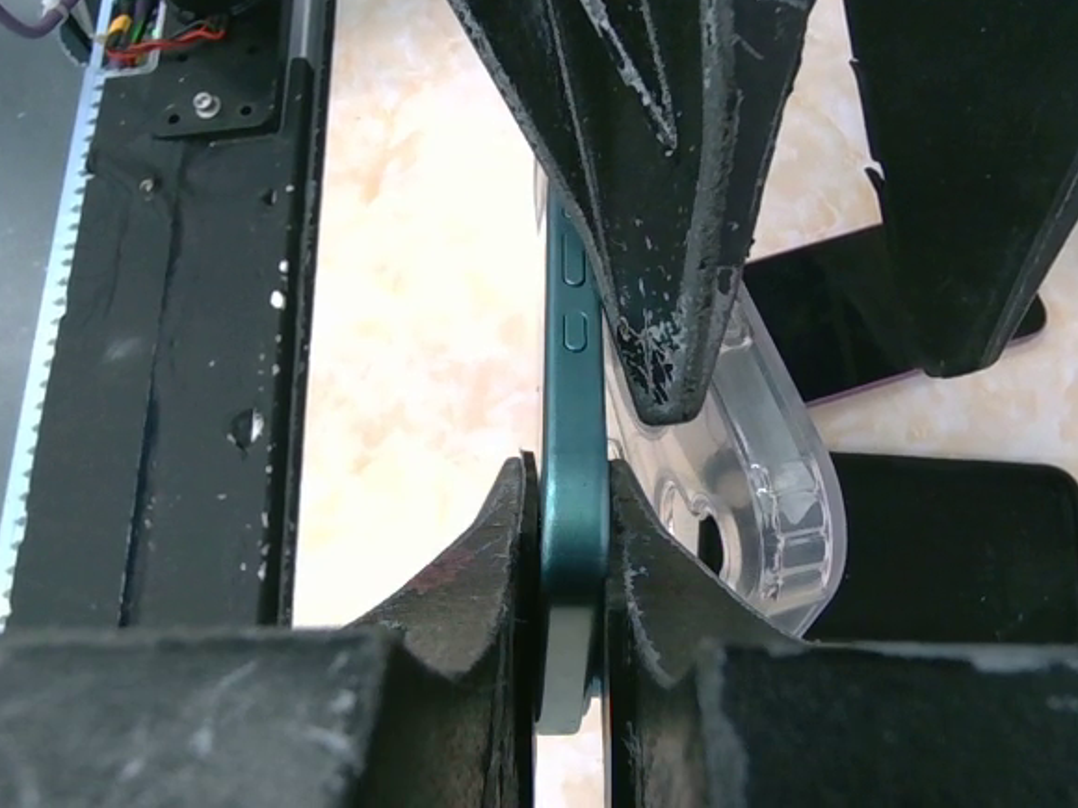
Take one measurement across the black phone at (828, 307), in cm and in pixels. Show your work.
Actual span: about 6.9 cm
Endpoints: (810, 246), (853, 390)
Apparent span = sqrt((853 - 810)^2 + (390 - 246)^2) = 150 px
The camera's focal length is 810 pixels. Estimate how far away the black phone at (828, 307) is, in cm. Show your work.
Distance from the camera = focal length * actual span / apparent span = 810 * 6.9 / 150 = 37.3 cm
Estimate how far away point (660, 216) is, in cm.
9.5
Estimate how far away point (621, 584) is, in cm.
8.9
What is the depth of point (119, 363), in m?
0.38
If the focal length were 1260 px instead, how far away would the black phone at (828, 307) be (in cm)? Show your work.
Distance from the camera = focal length * actual span / apparent span = 1260 * 6.9 / 150 = 58.0 cm
